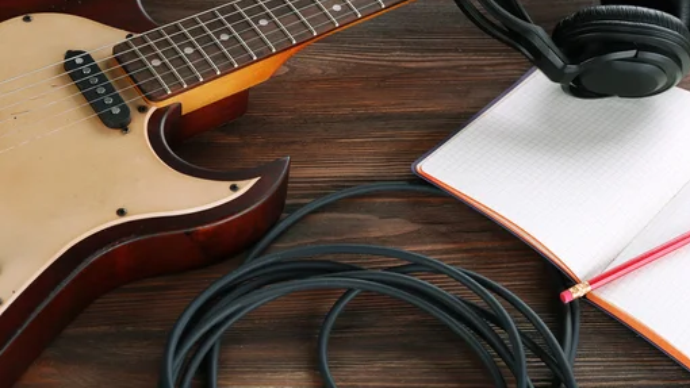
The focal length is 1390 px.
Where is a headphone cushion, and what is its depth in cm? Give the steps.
Pixel: (620, 33)
Opposite edges: (552, 33), (689, 34)
Size in the image = √((689 - 552)² + (34 - 33)²) = 137 px
Actual size ≈ 9.5 cm
Depth = focal length · actual size / size in the image = 1390 · 9.5 / 137 = 96.4 cm
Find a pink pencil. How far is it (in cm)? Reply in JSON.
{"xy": [666, 249], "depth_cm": 96.1}
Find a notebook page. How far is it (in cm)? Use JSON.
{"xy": [579, 164], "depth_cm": 101.6}
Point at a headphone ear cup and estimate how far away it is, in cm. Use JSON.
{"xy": [625, 35], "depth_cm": 95.4}
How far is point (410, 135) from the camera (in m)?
1.061
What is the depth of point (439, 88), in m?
1.094
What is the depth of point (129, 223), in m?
0.923
